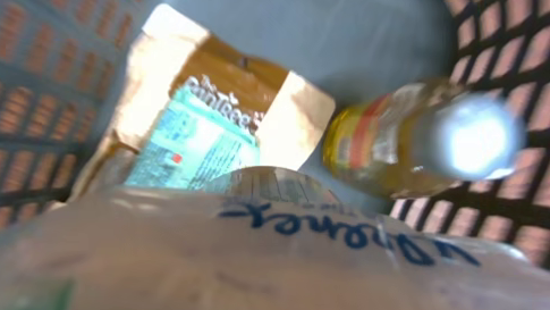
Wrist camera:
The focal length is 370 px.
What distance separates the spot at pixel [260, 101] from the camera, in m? 0.269
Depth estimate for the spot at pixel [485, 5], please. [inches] 9.9
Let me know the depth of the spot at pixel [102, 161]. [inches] 10.0
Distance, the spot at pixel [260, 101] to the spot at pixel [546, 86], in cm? 16.6
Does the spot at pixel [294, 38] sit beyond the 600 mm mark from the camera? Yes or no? no
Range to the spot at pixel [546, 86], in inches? 7.4
